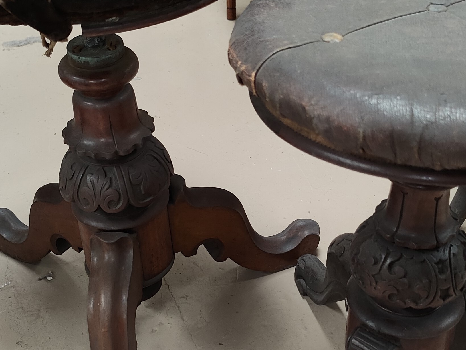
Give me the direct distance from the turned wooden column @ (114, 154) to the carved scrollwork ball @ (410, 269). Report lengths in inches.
11.8 inches

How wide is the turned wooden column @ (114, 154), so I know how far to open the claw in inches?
3.7 inches

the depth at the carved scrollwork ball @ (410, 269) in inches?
36.9 inches

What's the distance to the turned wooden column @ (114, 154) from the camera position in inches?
42.1 inches

